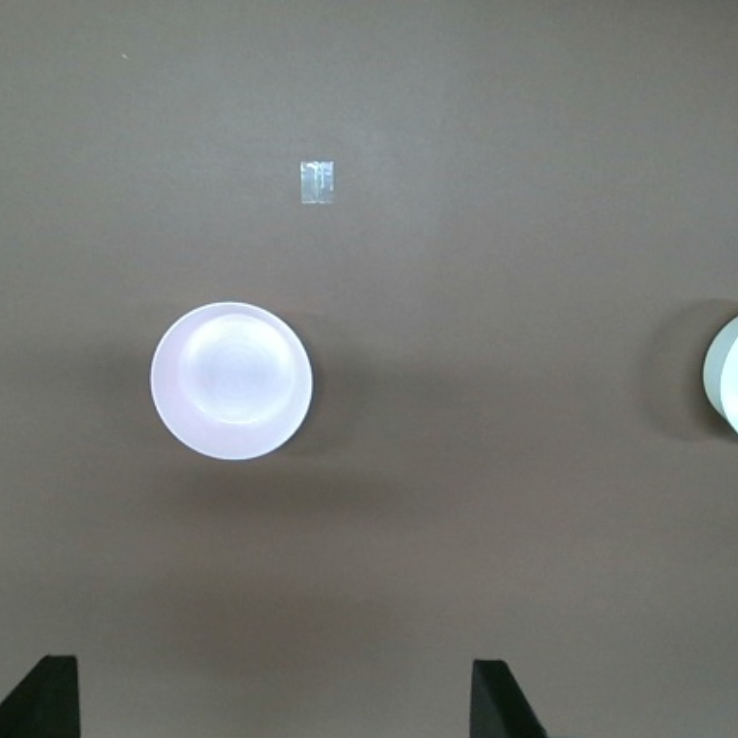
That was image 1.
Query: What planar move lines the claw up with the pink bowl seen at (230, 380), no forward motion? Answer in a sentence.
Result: Along its own axes, the gripper should go toward the pink bowl seen at (230, 380) by 6.2 centimetres to the left and 6.1 centimetres up.
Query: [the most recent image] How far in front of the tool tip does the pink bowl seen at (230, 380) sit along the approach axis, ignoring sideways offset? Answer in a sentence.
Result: In the gripper's forward direction, the gap from the tips to the pink bowl seen at (230, 380) measures 37.9 centimetres.
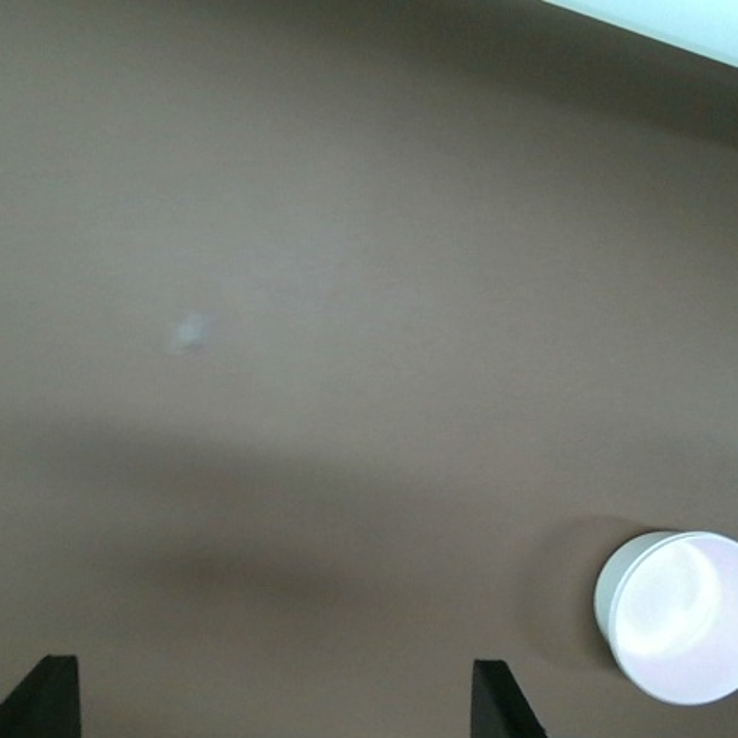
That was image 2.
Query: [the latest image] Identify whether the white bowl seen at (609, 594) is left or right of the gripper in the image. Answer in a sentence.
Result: The white bowl seen at (609, 594) is positioned to the gripper's right.
